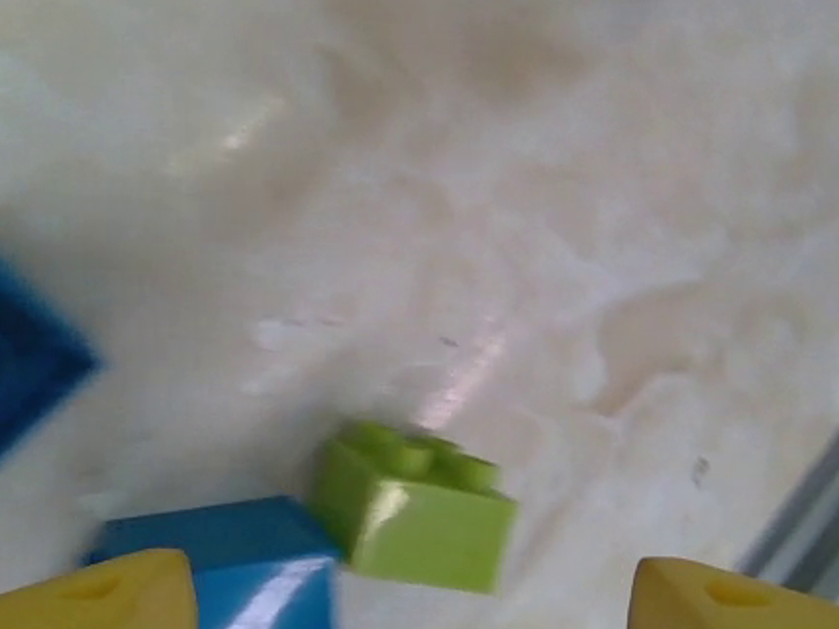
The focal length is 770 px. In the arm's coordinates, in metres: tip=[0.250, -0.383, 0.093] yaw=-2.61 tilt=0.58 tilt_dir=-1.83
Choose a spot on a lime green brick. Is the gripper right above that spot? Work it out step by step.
Lime green brick: pixel (412, 508)
Spot straight below the gripper: (259, 456)
Gap right in the picture ≈ 0.022 m
Gap up in the picture ≈ -0.006 m
Picture right, in the arm's axes = (cos(yaw), sin(yaw)) = (cos(-2.61), sin(-2.61)) = (-0.862, -0.507)
Picture up, in the arm's axes = (-sin(yaw), cos(yaw)) = (0.507, -0.862)
Move = gap right * picture right + gap up * picture up = 0.022 * (-0.862, -0.507) + (-0.006) * (0.507, -0.862) = (-0.022, -0.006) m
New position = tip + move = (0.250, -0.383) + (-0.022, -0.006) = (0.228, -0.389) m
Length of the move = sqrt((-0.022)^2 + (-0.006)^2) = 0.023 m
Lined up (within 0.02 m)? 0.023 >= 0.02, so no
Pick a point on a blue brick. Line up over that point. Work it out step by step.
Blue brick: pixel (255, 620)
Spot straight below the gripper: (259, 456)
Gap right in the picture ≈ -0.009 m
Gap up in the picture ≈ -0.020 m
Picture right, in the arm's axes = (cos(yaw), sin(yaw)) = (cos(-2.61), sin(-2.61)) = (-0.862, -0.507)
Picture up, in the arm's axes = (-sin(yaw), cos(yaw)) = (0.507, -0.862)
Move = gap right * picture right + gap up * picture up = -0.009 * (-0.862, -0.507) + (-0.020) * (0.507, -0.862) = (-0.002, 0.022) m
New position = tip + move = (0.250, -0.383) + (-0.002, 0.022) = (0.248, -0.361) m
Length of the move = sqrt((-0.002)^2 + 0.022^2) = 0.022 m
Lined up already (within 0.02 m)? 0.022 >= 0.02, so no
